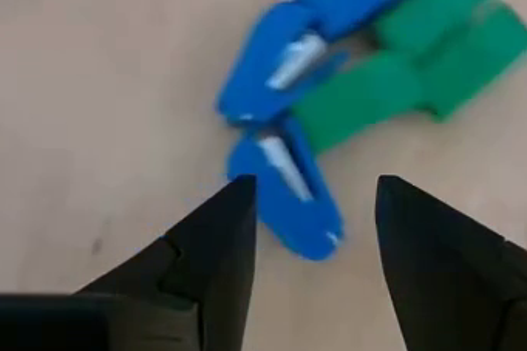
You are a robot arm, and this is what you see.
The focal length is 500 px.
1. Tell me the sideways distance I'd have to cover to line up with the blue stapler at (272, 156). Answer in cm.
Left 0.9 cm
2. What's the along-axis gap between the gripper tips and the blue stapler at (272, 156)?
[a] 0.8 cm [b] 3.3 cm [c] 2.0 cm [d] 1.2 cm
[b]
